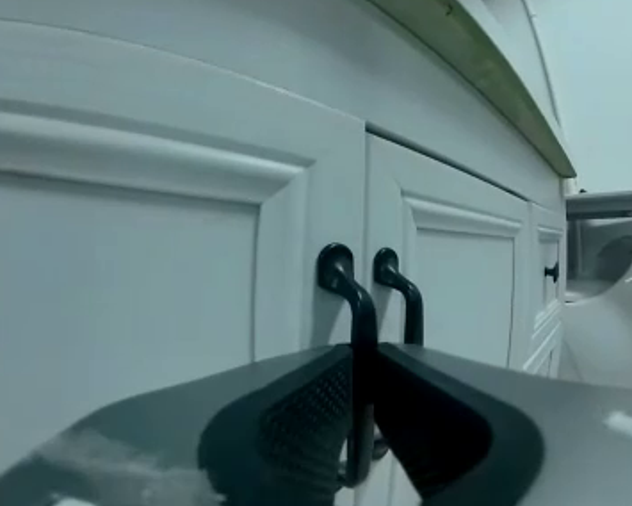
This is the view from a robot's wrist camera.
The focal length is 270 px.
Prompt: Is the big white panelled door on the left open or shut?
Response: Shut

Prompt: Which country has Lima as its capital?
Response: Peru

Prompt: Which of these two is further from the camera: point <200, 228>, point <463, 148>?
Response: The farther one is point <463, 148>.

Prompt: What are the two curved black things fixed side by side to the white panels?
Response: Cabinet door handles

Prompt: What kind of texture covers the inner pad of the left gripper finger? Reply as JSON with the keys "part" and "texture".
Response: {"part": "inner pad of left gripper finger", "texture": "small raised bumps"}

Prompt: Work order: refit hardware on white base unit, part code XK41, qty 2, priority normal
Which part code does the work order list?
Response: XK41

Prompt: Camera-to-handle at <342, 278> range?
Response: Estimated at 12 cm.

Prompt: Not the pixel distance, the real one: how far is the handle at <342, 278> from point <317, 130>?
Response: Approximately 7 cm.

